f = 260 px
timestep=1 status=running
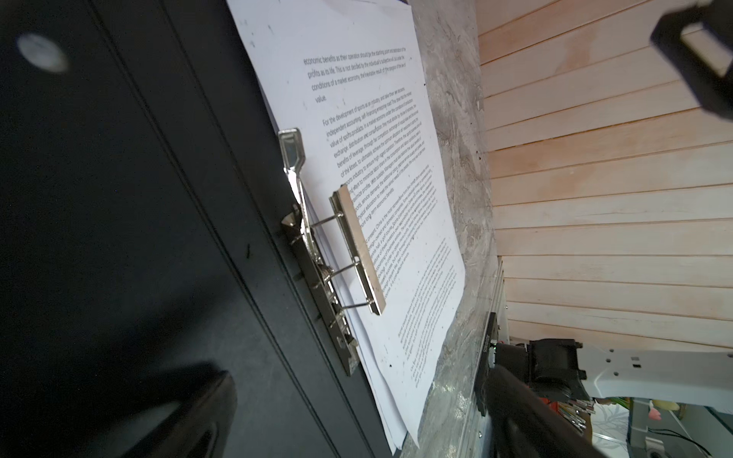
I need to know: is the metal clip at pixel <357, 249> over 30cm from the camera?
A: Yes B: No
B
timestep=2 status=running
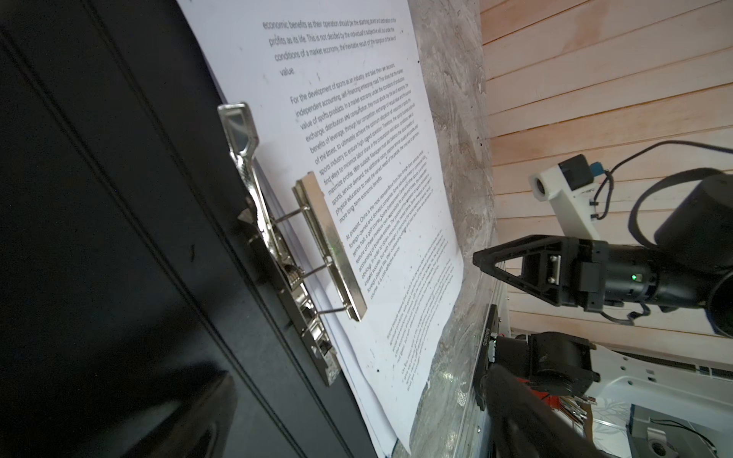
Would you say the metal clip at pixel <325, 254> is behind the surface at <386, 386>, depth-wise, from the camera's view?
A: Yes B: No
B
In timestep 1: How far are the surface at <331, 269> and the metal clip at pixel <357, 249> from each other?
1.8cm
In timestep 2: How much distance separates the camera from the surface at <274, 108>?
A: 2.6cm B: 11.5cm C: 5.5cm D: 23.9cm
B
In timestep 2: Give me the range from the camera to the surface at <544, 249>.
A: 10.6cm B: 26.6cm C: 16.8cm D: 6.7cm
B
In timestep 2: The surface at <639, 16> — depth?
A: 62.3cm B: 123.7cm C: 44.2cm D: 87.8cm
C
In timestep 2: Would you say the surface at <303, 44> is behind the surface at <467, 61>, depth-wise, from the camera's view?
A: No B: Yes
A
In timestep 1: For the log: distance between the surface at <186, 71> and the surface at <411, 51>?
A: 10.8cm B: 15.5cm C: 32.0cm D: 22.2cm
D
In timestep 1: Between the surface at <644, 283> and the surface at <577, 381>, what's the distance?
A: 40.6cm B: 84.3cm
A
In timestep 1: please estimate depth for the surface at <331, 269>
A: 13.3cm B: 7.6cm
A
